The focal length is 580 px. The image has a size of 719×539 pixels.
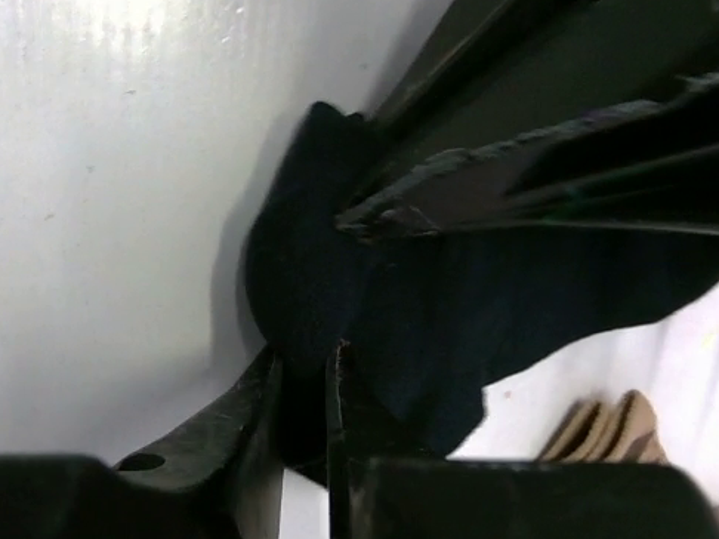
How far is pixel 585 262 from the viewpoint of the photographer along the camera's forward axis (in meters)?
0.21

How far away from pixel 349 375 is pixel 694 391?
249 mm

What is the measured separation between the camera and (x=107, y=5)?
11.6 centimetres

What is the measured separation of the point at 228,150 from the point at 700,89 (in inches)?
3.74

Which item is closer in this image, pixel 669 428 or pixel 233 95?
pixel 233 95

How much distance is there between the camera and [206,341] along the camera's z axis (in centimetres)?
14.5

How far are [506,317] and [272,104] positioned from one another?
105 millimetres

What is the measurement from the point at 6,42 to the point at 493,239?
0.456 ft

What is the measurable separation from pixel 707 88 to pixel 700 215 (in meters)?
0.05

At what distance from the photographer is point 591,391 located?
245mm

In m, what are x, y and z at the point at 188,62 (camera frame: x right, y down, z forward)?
(-0.038, -0.046, 0.127)

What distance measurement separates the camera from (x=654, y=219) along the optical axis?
0.422ft

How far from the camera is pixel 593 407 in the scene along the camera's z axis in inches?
9.30

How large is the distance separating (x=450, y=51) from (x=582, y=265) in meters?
0.12

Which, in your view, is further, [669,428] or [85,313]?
[669,428]

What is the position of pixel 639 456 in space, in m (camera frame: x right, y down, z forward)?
(0.123, 0.083, 0.259)

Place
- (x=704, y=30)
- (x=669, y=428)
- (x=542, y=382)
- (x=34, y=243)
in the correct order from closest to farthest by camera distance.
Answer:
(x=704, y=30) → (x=34, y=243) → (x=542, y=382) → (x=669, y=428)

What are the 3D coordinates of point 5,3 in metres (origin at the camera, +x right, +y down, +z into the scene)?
(-0.067, -0.050, 0.106)

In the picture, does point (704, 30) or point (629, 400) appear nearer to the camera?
point (704, 30)

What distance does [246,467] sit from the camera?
0.255 ft

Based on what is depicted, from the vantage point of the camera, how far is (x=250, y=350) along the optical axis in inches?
6.00

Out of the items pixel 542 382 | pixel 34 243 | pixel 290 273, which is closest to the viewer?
pixel 34 243

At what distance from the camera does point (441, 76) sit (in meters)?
0.12
